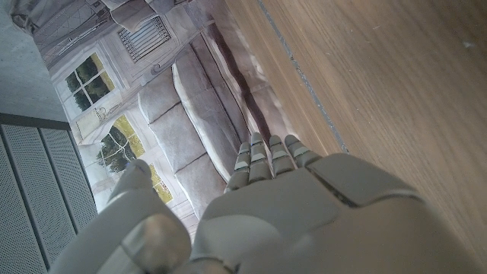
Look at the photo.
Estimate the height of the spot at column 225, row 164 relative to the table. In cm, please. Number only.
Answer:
25.9
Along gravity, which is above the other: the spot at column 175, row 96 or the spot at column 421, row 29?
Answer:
spot at column 175, row 96
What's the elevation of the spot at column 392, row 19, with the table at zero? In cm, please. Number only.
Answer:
0.0
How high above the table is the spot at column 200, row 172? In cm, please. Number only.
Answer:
34.4
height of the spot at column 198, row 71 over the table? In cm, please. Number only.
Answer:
20.3
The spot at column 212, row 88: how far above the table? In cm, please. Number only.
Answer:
18.8
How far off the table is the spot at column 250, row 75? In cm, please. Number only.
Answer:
4.7
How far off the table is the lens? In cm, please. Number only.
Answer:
14.8
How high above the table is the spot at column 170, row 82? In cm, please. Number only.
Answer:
31.0
